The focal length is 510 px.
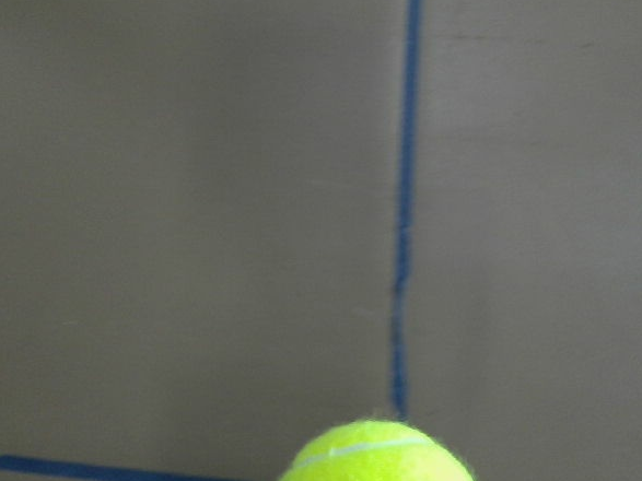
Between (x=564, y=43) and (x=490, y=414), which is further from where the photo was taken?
(x=564, y=43)

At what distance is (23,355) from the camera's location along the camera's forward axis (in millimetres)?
349

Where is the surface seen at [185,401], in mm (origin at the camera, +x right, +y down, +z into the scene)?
(-89, 106, 334)

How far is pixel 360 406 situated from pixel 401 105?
0.685ft

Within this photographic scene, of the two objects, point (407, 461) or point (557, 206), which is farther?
point (557, 206)

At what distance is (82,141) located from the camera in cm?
37.4

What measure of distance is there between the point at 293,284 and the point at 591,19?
289 millimetres

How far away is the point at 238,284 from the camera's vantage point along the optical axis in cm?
34.6

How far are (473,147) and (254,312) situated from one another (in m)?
0.19

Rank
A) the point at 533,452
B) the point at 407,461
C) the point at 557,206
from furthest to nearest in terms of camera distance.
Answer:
the point at 557,206, the point at 533,452, the point at 407,461

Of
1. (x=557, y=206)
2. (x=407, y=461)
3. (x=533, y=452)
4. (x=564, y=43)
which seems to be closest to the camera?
(x=407, y=461)

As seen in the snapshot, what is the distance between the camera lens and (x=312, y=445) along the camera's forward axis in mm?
172

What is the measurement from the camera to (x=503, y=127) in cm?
35.2

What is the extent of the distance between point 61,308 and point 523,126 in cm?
34.4

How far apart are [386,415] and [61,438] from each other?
0.700 feet

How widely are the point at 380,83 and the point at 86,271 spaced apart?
0.808 ft

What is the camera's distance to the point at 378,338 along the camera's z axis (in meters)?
0.33

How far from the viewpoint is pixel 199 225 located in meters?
0.35

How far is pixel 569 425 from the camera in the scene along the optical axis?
31.1cm

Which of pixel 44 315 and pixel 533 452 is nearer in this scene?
pixel 533 452

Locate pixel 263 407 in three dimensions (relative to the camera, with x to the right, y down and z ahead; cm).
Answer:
(-3.7, 10.8, 32.9)

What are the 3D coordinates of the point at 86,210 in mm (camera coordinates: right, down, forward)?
(-167, -21, 364)

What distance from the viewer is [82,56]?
388mm
